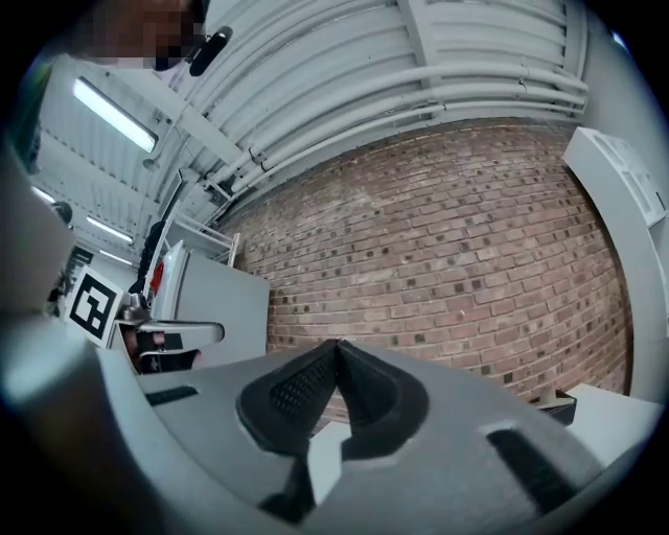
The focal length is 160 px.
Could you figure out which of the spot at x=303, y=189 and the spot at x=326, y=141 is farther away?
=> spot at x=303, y=189
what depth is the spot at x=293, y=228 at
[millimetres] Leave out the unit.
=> 1117
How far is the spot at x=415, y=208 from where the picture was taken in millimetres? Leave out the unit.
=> 759
